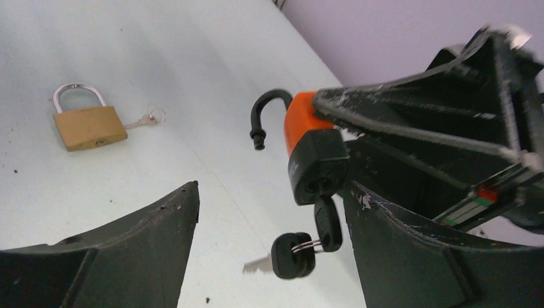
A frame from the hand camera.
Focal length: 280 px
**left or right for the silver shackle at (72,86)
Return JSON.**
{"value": "left"}

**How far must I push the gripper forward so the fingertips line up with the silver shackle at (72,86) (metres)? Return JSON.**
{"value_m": 0.224}

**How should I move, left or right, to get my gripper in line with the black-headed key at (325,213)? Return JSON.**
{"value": "right"}

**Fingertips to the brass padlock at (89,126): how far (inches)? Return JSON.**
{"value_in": 11.6}

